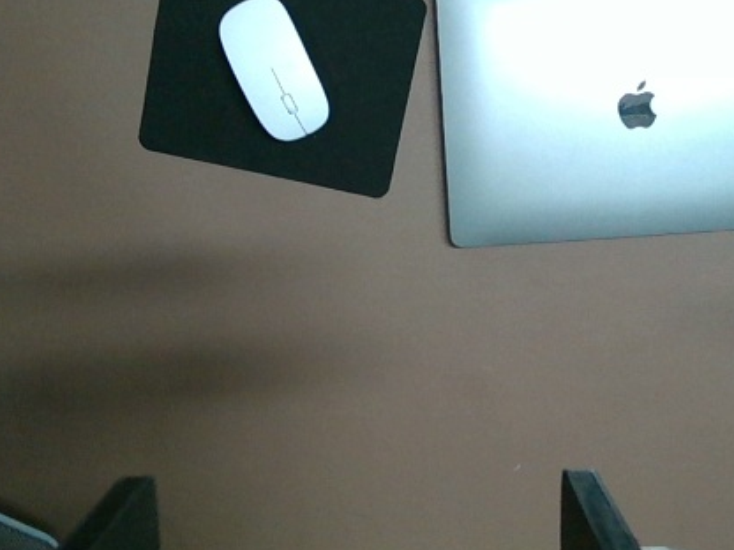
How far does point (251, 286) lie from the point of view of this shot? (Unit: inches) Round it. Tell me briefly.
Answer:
Estimated at 23 inches.
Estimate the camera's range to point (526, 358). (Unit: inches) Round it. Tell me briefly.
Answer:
Approximately 23 inches.
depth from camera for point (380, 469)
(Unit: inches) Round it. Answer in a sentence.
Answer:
That's 24 inches.
